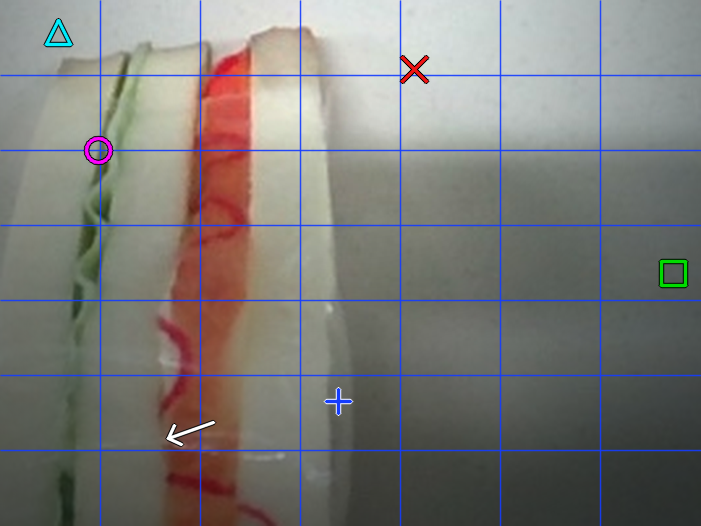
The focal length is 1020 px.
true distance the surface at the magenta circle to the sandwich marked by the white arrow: 0.049 m.
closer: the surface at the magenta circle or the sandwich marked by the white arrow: The sandwich marked by the white arrow.
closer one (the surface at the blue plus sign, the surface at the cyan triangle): The surface at the blue plus sign.
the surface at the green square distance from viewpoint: 0.192 m.
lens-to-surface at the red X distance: 0.181 m.
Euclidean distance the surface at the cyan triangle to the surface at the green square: 0.119 m.
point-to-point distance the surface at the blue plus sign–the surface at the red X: 0.071 m.
